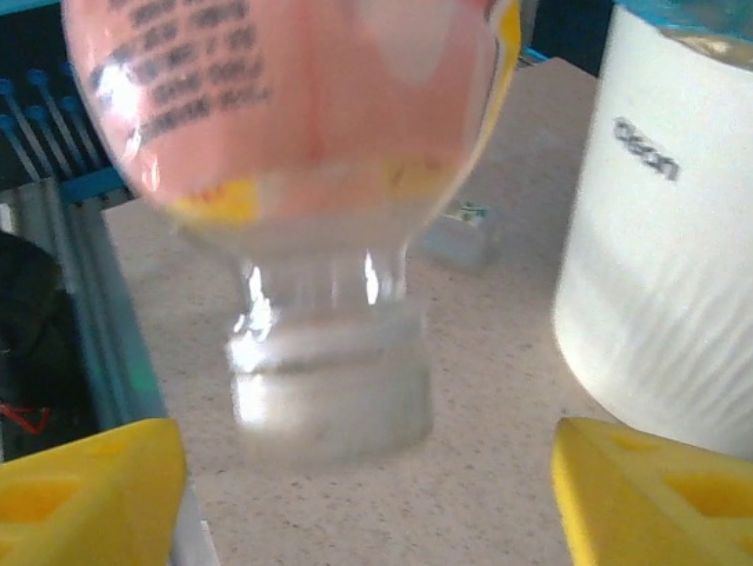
Query: Find: distance between gripper tips and the bin at pixel (688, 282). (in centimeters) Digits only.
Result: 27.4
